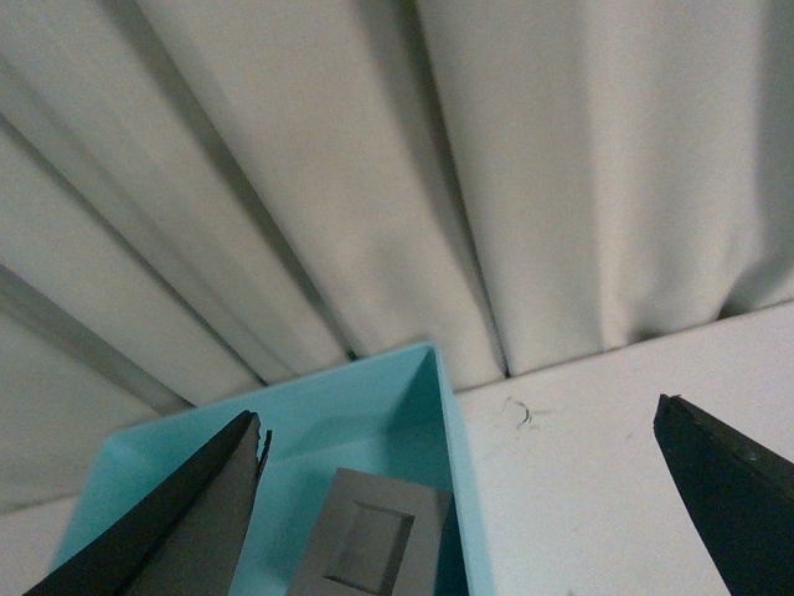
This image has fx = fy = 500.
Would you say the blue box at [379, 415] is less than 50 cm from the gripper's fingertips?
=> yes
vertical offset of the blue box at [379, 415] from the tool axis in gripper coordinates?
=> down: 23.2 cm
